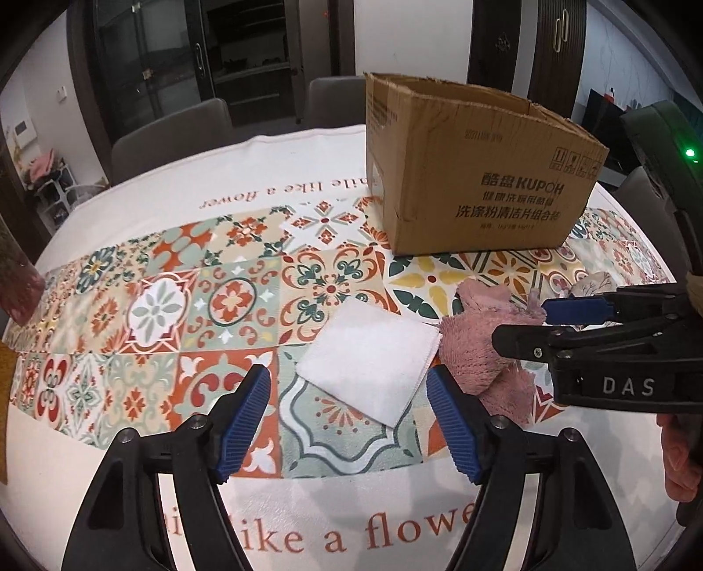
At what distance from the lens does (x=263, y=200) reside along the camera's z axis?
32.5cm

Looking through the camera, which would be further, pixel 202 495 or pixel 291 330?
pixel 291 330

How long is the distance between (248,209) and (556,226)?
37.0cm

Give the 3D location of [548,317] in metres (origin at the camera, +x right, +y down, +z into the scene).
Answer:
(0.142, 0.014, 0.154)

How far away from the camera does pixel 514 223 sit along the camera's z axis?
0.730ft

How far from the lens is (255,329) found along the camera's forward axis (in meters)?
0.211

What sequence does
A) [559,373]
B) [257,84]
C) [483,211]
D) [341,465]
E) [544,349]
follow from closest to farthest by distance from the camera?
1. [559,373]
2. [544,349]
3. [341,465]
4. [483,211]
5. [257,84]

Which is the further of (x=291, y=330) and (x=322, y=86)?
(x=322, y=86)

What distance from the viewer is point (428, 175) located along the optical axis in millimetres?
176

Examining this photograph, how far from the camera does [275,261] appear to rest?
257 mm

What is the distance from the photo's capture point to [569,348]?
0.272ft

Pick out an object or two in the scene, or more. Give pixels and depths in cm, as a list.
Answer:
- patterned tablecloth [154, 308]: 22.7 cm
- folded white cloth [369, 360]: 18.6 cm
- open cardboard box [475, 176]: 17.8 cm
- crumpled pink fuzzy cloth [479, 347]: 15.4 cm

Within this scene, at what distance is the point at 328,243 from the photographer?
26.8 centimetres

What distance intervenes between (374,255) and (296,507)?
0.220 meters

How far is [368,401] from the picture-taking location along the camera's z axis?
0.170 m

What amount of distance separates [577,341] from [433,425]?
0.369 feet

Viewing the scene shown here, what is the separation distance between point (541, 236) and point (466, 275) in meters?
0.112

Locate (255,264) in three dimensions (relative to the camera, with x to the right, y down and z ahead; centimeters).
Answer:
(-9.2, -3.4, 25.4)
